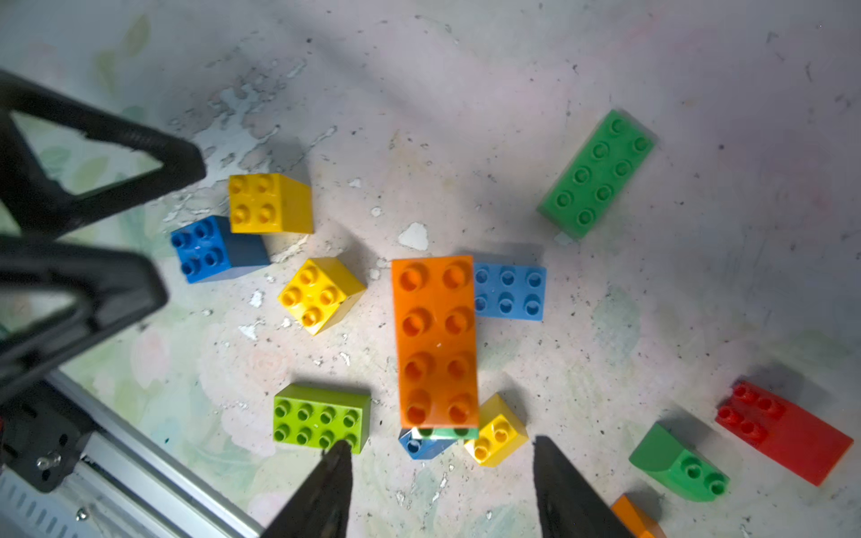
Operator: After the wrist spins the camera half a turn around its viewing axis, where would the orange brick located at (432, 283) be relative to the green brick located at (590, 184): left or right?
Robot: Right
Operator: When a scanner sweeps this picture from top to bottom, does it reach the yellow square brick located at (270, 200) later than the orange brick located at (432, 283)?
Robot: No
Operator: If the yellow square brick located at (270, 200) and the orange brick located at (432, 283) swapped places, would the yellow square brick located at (270, 200) look smaller to the camera afterward?
Robot: No
Operator: If this photo were rotated 180 degrees, which would then sit nearer the bottom edge, the yellow square brick located at (270, 200) or the orange brick located at (432, 283)?
Robot: The yellow square brick
Operator: With the gripper at the image centre, which of its sides is less likely to bump the green brick located at (590, 184), right or left?
Robot: Left
Operator: Would the NumPy slice img[:, img.shape[1] // 2:] include the yellow square brick located at (270, 200)?
Robot: No
